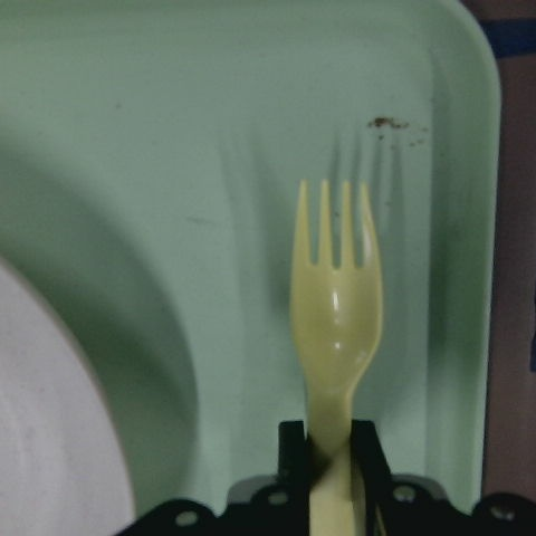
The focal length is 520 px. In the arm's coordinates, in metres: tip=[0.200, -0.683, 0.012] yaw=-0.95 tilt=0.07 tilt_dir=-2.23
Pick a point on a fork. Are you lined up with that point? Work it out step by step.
Fork: at (336, 298)
Where the gripper would land: (326, 456)
Error right in the image ~ 0.003 m
Error up in the image ~ 0.051 m
Image right, in the arm's axes = (cos(yaw), sin(yaw)) = (cos(-0.95), sin(-0.95)) = (0.582, -0.813)
Image up, in the arm's axes = (-sin(yaw), cos(yaw)) = (0.813, 0.582)
Move = error right * image right + error up * image up = 0.003 * (0.582, -0.813) + 0.051 * (0.813, 0.582) = (0.043, 0.027) m
Goal = tip + move = (0.200, -0.683) + (0.043, 0.027) = (0.243, -0.656) m
Length of the move = sqrt(0.043**2 + 0.027**2) = 0.051 m
Lined up (within 0.02 m)? 0.051 >= 0.02, so no
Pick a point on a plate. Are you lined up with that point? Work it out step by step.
Plate: at (26, 462)
Where the gripper would land: (326, 456)
Error right in the image ~ -0.096 m
Error up in the image ~ -0.004 m
Image right, in the arm's axes = (cos(yaw), sin(yaw)) = (cos(-0.95), sin(-0.95)) = (0.582, -0.813)
Image up, in the arm's axes = (-sin(yaw), cos(yaw)) = (0.813, 0.582)
Move = error right * image right + error up * image up = -0.096 * (0.582, -0.813) + (-0.004) * (0.813, 0.582) = (-0.059, 0.076) m
Goal = tip + move = (0.200, -0.683) + (-0.059, 0.076) = (0.141, -0.607) m
Length of the move = sqrt((-0.059)**2 + 0.076**2) = 0.096 m
Lined up (within 0.02 m)? 0.096 >= 0.02, so no
